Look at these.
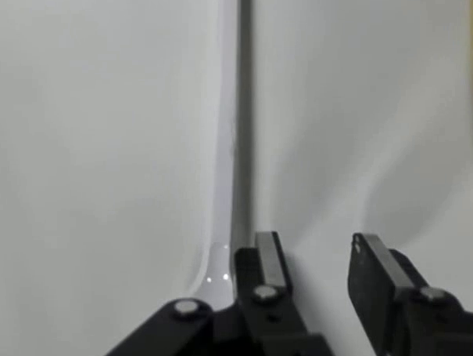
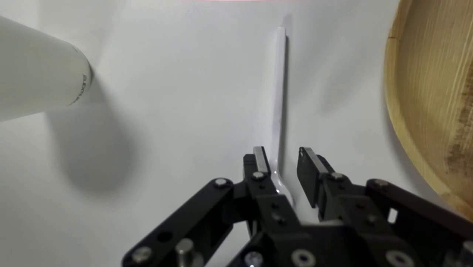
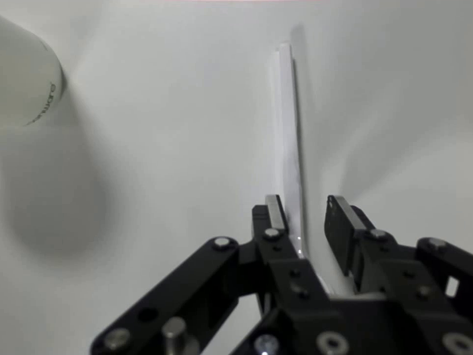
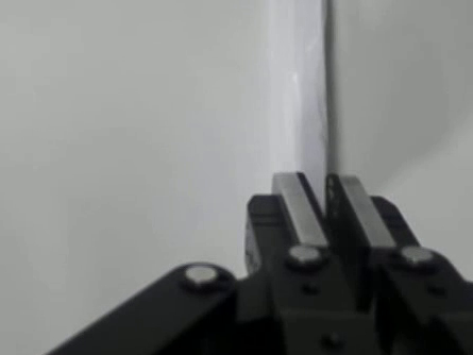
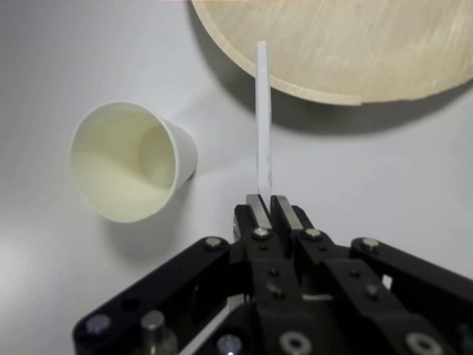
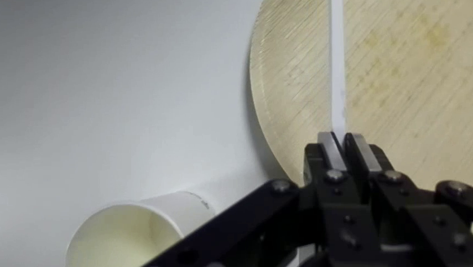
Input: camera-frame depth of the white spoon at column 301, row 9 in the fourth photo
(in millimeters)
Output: ~174 millimeters.
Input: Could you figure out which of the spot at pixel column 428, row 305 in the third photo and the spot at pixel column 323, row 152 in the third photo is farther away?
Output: The spot at pixel column 323, row 152 in the third photo.
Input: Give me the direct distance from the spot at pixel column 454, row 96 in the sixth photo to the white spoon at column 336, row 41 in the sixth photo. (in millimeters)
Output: ~135 millimeters.
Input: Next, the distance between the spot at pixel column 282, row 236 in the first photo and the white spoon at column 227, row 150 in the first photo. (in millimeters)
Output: ~33 millimeters.
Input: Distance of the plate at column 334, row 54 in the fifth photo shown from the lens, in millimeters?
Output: ~255 millimeters.
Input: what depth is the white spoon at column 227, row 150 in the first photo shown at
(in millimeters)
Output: ~173 millimeters.
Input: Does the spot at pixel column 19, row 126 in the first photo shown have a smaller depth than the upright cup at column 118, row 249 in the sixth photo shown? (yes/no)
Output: Yes.
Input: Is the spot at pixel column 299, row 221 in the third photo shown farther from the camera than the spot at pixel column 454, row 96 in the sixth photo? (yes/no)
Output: No.
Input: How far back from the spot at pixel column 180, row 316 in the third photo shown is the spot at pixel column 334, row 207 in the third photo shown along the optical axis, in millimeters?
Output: ~67 millimeters.
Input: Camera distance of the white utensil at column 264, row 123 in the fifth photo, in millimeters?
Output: ~179 millimeters.
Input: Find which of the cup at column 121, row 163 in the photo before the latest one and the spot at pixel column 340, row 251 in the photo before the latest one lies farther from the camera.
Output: The cup at column 121, row 163 in the photo before the latest one.
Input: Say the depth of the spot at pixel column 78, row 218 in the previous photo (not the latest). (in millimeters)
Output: ~315 millimeters.
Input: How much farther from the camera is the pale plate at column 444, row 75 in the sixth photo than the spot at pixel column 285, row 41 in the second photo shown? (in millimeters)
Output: 69 millimeters.
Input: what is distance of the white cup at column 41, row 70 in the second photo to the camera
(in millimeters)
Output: ~156 millimeters.
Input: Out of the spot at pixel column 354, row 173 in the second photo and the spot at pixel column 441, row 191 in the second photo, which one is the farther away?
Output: The spot at pixel column 354, row 173 in the second photo.
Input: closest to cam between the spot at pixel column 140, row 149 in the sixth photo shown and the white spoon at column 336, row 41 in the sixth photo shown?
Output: The white spoon at column 336, row 41 in the sixth photo shown.
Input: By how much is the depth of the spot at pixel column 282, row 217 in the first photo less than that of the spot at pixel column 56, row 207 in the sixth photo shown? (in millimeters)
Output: 155 millimeters.
